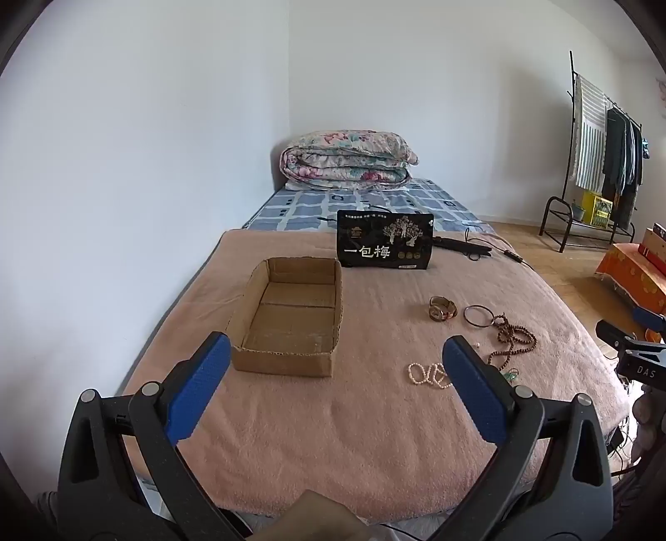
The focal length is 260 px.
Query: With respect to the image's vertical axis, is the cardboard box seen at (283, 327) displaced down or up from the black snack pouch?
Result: Down
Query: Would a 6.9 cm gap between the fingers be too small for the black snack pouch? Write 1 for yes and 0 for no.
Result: 1
